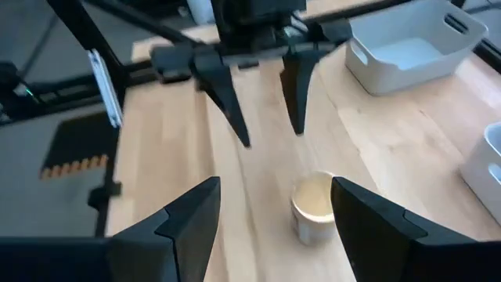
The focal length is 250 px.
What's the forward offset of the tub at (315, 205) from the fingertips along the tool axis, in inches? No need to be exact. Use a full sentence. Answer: In the pointing direction, the distance still to close between the jaws and the tub at (315, 205) is 5 in.
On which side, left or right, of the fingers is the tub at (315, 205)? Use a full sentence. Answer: The side of the gripper that the tub at (315, 205) is on is the right.
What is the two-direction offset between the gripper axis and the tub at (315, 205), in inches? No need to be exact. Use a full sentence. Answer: To line the gripper up with the tub at (315, 205) in its own frame, it should move 2 in to the right and 4 in down.
